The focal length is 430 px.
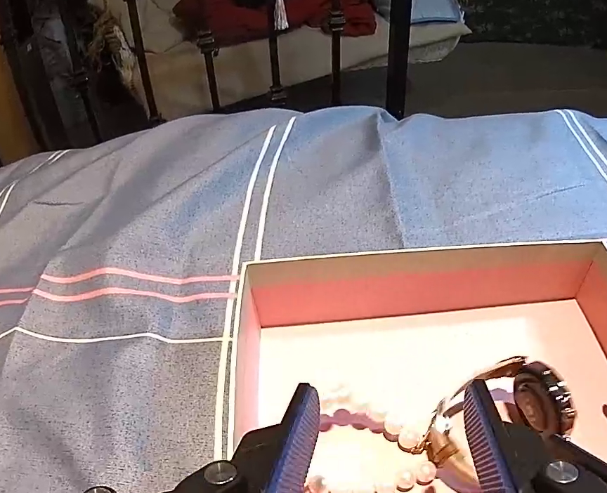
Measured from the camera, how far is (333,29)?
2.280 feet

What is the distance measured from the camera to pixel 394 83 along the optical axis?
788 mm

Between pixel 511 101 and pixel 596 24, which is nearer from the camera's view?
pixel 511 101

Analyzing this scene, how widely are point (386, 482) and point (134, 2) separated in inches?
28.49

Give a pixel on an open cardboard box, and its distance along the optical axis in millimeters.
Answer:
[423,258], 208 millimeters

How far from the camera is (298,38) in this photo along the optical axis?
1.14 meters

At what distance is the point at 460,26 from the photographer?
46.92 inches

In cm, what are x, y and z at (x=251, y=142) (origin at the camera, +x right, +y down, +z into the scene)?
(-4.5, -8.5, 35.0)

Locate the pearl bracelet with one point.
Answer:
(367, 486)

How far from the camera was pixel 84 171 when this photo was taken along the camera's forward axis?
0.37m

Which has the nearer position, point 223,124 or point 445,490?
point 445,490

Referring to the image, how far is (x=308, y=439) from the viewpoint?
4.18 inches

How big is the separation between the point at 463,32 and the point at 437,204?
1.19 m

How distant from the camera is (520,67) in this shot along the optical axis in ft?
6.04

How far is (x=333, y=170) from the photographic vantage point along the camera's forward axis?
33.7 centimetres

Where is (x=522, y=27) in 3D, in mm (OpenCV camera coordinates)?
(1187, -1311, 2039)

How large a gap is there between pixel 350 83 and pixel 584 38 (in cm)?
194.5

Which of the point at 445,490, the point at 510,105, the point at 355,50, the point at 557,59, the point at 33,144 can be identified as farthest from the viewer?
the point at 557,59

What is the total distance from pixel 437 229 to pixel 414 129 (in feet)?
0.43

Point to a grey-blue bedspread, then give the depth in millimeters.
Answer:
(114, 244), 275 millimeters
